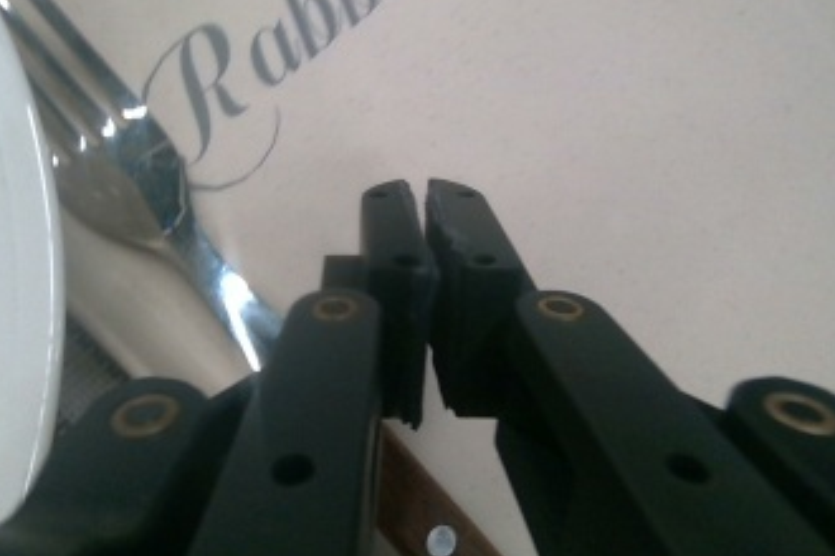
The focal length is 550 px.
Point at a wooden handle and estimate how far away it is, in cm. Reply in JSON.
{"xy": [418, 506], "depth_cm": 10.5}
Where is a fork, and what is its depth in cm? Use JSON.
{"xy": [117, 160], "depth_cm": 11.2}
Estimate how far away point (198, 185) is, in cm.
11.5
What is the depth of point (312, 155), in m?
0.121
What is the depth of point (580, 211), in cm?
13.4
